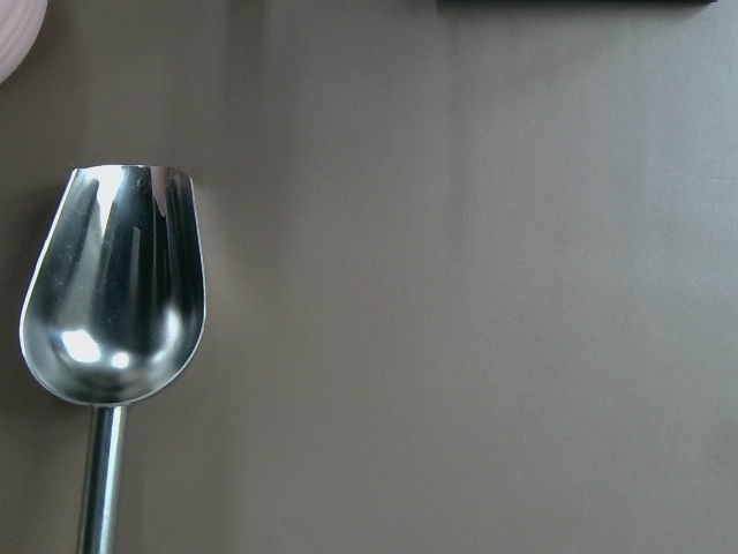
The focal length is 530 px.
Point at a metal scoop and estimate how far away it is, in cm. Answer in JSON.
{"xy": [113, 314], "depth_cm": 31.1}
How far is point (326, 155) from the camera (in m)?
0.351
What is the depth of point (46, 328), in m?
0.293
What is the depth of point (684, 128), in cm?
37.8
